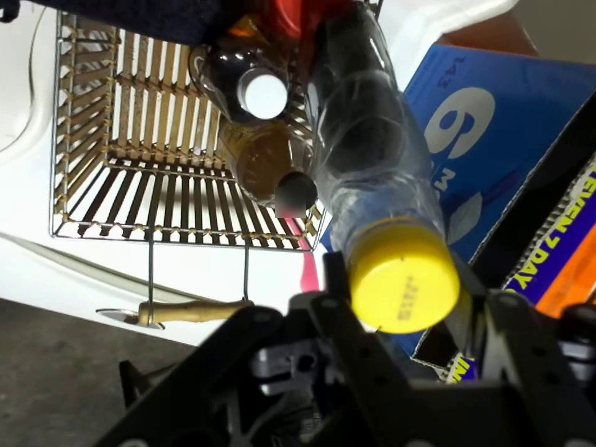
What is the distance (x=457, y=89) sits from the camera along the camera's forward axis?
1.569ft

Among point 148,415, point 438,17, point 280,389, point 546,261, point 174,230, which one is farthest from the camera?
point 438,17

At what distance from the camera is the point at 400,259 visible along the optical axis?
5.49 inches

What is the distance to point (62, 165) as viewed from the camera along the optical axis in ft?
1.292

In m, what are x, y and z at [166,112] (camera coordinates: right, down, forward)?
(-0.137, -0.116, 0.484)

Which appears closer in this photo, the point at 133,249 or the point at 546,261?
the point at 546,261

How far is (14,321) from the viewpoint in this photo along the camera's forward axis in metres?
1.540

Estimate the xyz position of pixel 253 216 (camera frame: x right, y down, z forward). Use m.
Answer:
(-0.048, -0.008, 0.500)

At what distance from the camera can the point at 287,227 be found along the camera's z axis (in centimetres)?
50.5

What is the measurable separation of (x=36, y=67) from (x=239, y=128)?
0.191m

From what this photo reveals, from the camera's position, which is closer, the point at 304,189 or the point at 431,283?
the point at 431,283

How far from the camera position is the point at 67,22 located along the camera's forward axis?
356 mm

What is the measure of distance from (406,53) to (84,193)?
39.2cm

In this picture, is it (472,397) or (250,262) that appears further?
(250,262)

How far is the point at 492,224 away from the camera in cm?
37.2

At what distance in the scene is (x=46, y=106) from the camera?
442 mm

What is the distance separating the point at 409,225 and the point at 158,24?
0.301 meters

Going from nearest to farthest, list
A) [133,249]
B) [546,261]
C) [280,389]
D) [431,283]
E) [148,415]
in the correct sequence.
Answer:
[148,415] < [280,389] < [431,283] < [546,261] < [133,249]

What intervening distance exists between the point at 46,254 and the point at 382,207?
48.5 centimetres

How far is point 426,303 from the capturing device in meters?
0.146

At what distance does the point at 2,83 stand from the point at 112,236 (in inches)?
6.62

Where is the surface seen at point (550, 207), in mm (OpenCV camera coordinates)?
(188, -12, 333)

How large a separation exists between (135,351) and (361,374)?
70.98 inches
